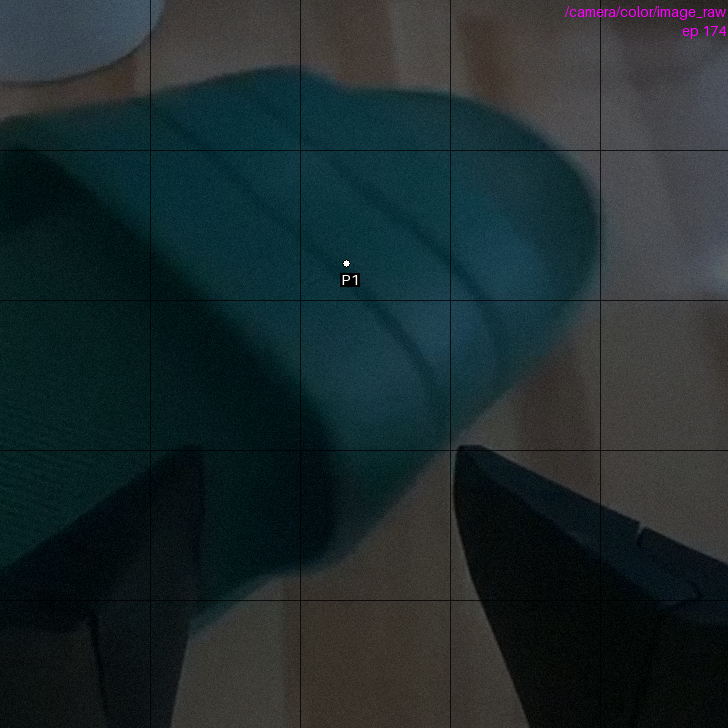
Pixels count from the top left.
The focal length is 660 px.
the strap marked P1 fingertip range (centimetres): 4.2
